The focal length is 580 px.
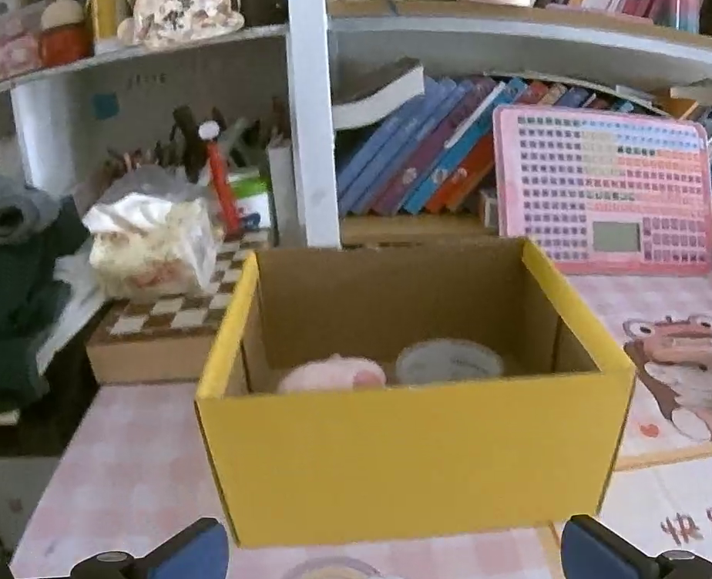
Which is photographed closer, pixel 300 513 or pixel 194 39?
pixel 300 513

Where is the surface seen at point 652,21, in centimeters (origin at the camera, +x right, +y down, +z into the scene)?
(38.1, -37.8, 64.1)

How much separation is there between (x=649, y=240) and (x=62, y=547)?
0.73m

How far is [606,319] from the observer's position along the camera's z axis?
583mm

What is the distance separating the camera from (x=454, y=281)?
0.49 metres

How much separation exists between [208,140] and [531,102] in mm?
413

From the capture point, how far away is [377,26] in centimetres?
71.4

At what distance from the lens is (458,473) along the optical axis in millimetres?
311

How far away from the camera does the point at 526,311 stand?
1.560 ft

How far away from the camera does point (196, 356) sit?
0.50m

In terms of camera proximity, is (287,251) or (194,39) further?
(194,39)

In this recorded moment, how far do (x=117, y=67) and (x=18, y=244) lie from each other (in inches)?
17.92

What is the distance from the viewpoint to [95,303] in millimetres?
570

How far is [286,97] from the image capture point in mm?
891

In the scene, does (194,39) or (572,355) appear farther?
(194,39)

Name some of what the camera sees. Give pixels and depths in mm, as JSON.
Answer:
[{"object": "checkered board", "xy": [164, 324], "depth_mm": 515}, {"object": "yellow cardboard box", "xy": [411, 455], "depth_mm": 303}, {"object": "pink keyboard-like toy", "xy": [607, 193], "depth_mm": 686}, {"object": "grey round tin", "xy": [449, 362], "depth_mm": 451}]

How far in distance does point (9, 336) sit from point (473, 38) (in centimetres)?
76.2

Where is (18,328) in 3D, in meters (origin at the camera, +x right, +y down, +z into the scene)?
(-0.334, 0.025, 0.500)
